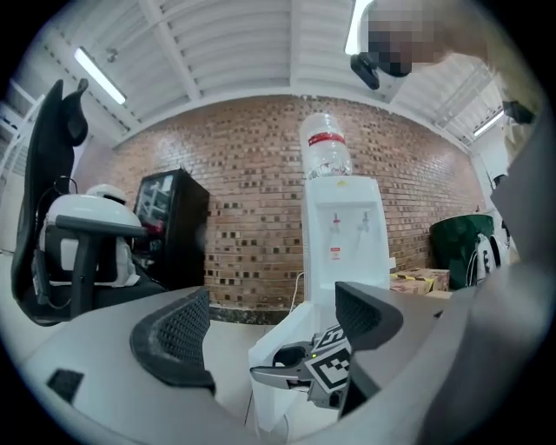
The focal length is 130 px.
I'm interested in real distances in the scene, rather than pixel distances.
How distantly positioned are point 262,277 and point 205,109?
2136 millimetres

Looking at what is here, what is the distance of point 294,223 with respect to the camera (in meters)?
0.990

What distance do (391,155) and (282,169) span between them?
127.3 cm

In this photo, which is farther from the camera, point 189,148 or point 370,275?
point 189,148

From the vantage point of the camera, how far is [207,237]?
3.236 ft

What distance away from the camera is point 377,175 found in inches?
41.49

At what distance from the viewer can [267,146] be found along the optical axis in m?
1.130

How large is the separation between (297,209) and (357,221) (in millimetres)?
603

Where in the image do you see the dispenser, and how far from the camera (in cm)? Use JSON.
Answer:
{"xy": [344, 234], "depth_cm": 43.5}

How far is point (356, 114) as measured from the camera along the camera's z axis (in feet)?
3.999

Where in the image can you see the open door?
[281, 332]

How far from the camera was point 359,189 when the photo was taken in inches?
17.18

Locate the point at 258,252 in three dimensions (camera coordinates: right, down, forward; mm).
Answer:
(-136, 233, 957)

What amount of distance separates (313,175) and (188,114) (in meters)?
2.028

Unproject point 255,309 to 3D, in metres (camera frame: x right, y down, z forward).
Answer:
(-0.158, 0.672, 0.876)

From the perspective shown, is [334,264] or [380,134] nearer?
[334,264]

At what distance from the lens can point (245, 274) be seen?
3.048 ft

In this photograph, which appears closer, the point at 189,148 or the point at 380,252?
the point at 380,252

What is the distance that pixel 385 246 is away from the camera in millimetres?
391
